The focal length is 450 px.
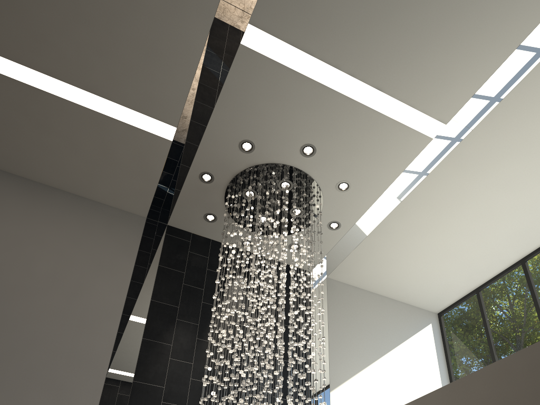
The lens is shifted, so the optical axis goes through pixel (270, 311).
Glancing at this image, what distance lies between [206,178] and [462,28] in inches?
124

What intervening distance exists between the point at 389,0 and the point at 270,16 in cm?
105

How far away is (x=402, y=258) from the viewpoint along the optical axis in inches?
271

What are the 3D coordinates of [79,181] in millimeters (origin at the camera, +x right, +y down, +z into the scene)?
(-2452, -1678, 5864)

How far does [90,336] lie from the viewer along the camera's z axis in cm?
524

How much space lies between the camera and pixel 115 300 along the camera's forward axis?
5582 mm

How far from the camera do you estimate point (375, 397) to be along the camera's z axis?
6619mm

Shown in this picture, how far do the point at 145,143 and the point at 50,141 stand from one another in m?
1.13

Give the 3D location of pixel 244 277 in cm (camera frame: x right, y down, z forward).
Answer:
(-37, -51, 663)

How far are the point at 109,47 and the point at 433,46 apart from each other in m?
3.08

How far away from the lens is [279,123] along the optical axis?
16.5 feet

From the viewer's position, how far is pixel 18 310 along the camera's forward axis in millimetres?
5029

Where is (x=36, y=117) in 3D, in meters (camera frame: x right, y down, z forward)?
(-2.61, -2.17, 5.09)

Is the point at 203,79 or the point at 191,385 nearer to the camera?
the point at 203,79

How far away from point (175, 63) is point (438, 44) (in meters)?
2.51

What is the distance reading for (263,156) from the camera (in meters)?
5.40

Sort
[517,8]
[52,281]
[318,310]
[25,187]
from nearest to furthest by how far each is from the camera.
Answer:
[517,8] < [52,281] < [25,187] < [318,310]

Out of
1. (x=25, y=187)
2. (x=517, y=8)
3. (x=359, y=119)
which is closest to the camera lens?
(x=517, y=8)

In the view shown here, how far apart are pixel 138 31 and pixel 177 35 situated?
1.18 ft

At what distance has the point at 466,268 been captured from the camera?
23.1 ft

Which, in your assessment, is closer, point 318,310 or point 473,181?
point 473,181

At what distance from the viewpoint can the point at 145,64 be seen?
4.52 meters

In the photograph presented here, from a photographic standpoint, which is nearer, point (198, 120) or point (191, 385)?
point (198, 120)
